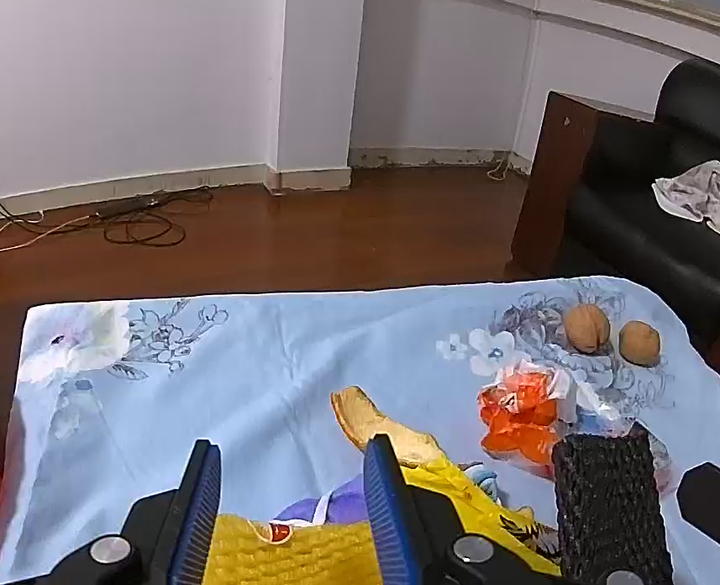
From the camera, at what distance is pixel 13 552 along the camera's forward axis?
0.165m

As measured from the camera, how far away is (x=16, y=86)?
49.13 inches

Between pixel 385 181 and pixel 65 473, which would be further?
pixel 385 181

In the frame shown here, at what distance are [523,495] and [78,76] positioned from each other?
164.5cm

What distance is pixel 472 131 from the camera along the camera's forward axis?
230.8cm

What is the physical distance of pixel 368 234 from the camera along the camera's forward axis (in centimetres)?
163.3

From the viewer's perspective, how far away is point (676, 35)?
147.0 centimetres

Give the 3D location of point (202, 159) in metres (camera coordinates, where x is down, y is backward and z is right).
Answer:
(-0.469, -1.697, -0.538)

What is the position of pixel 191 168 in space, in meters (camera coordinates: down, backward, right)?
(-0.438, -1.697, -0.575)

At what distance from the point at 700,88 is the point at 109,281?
74.43 inches

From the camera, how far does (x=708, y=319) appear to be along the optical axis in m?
0.946

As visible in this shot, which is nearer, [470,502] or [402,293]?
[470,502]

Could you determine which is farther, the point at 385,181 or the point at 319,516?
the point at 385,181

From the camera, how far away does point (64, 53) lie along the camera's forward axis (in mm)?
1276

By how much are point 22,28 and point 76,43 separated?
0.611ft

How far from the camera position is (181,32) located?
1.430 m

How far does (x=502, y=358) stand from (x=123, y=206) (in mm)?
1531

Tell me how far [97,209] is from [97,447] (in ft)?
4.986

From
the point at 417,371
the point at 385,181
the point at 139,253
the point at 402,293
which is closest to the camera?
the point at 417,371

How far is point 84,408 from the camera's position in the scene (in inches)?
9.88

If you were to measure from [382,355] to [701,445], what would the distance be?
0.243 meters

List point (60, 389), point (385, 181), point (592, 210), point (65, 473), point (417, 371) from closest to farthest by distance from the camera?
point (65, 473)
point (60, 389)
point (417, 371)
point (592, 210)
point (385, 181)

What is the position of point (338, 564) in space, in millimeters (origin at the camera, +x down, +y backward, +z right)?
(96, -165, -5)
